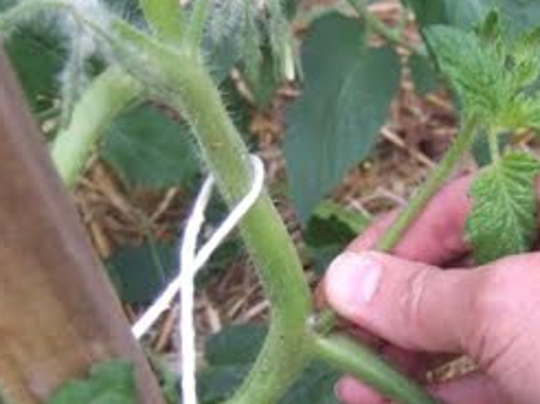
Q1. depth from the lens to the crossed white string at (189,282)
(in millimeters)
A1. 568 mm

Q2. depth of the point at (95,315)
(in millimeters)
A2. 469 mm

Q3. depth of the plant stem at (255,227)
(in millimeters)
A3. 547 mm

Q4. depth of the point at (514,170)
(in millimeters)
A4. 551 mm

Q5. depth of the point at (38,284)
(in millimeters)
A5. 446 mm

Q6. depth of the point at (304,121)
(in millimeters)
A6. 756 mm

